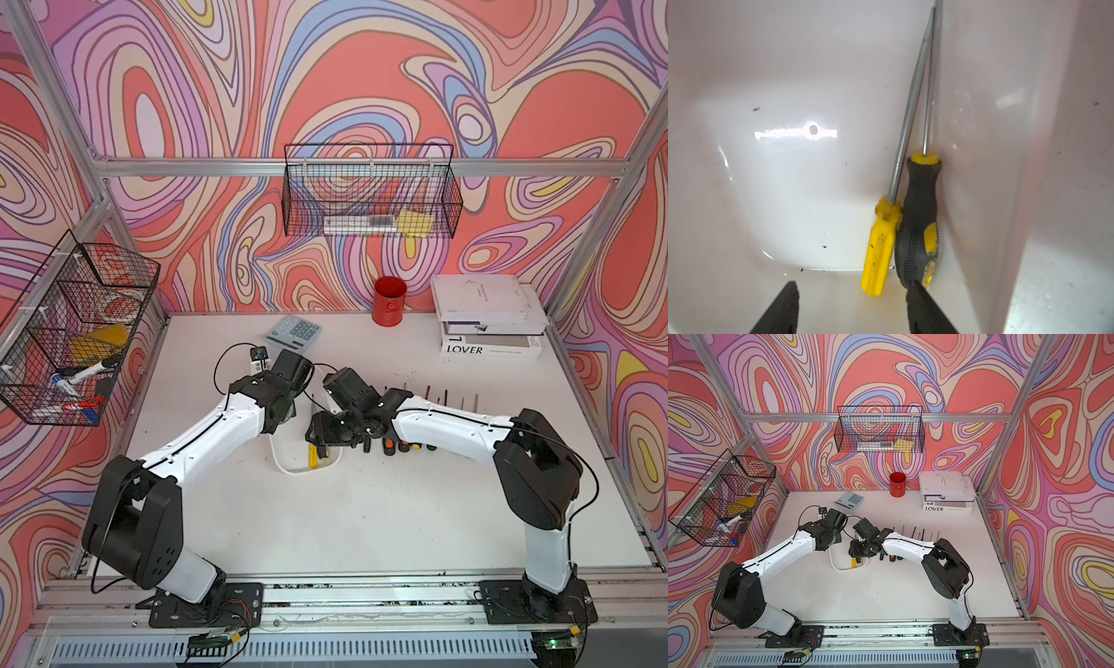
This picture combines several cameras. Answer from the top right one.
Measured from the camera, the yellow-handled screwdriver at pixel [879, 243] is 13.5 centimeters away.
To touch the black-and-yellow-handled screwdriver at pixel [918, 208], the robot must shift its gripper 3.3 centimeters right, 1.2 centimeters up and 4.0 centimeters forward.
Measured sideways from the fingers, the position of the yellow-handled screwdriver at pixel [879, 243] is 1.2 centimeters right.
